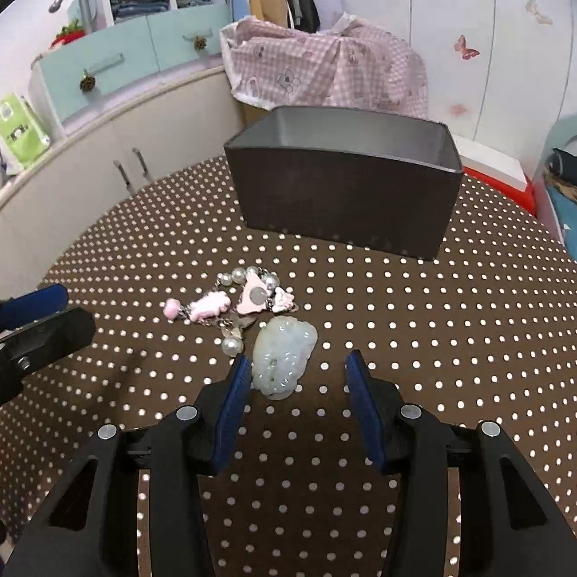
The left gripper takes the dark metal box near x=345, y=204 and the right gripper takes the pale green jade pendant, both held across their width. Which gripper is opened further, left arm or right arm?
=> left arm
With x growing to the right, is centre_x minus the red box near x=515, y=195's x greater than zero?
=> no
Suppose the robot's fingers can barely span the pale green jade pendant. Would they span the dark metal box near x=345, y=204?
=> no
